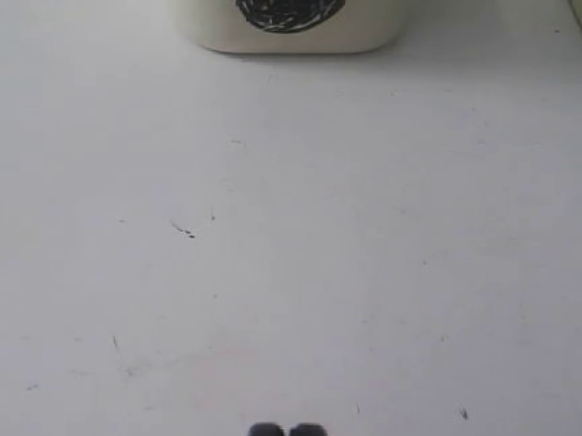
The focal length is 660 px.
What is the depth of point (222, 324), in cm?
27.5
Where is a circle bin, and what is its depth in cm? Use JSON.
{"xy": [228, 26], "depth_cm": 40.9}
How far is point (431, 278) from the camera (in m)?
0.303
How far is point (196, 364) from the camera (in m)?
0.260
